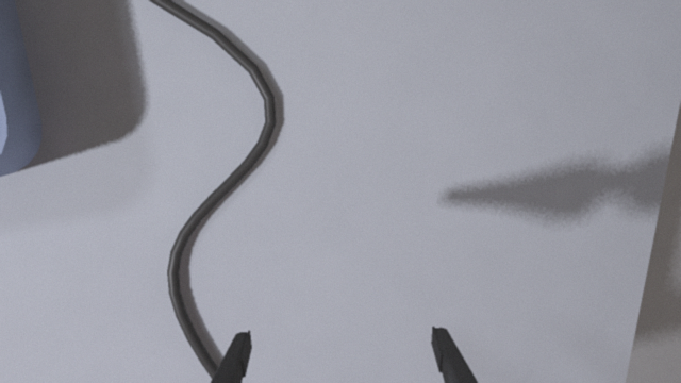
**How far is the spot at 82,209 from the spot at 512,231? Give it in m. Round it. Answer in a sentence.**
The distance is about 0.28 metres.

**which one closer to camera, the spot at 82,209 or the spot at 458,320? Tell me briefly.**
Looks like the spot at 82,209.

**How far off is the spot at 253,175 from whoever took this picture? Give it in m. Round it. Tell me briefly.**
Close to 0.28 metres.

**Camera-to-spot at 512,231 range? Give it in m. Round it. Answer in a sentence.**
Its depth is about 0.34 metres.

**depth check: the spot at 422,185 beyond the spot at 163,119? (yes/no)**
yes

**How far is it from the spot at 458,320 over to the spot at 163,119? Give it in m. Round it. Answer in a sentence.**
My estimate is 0.23 metres.

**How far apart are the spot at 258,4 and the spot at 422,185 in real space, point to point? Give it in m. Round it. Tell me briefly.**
0.15 metres or so.

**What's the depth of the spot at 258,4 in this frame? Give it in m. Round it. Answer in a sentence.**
The spot at 258,4 sits about 0.28 metres away.

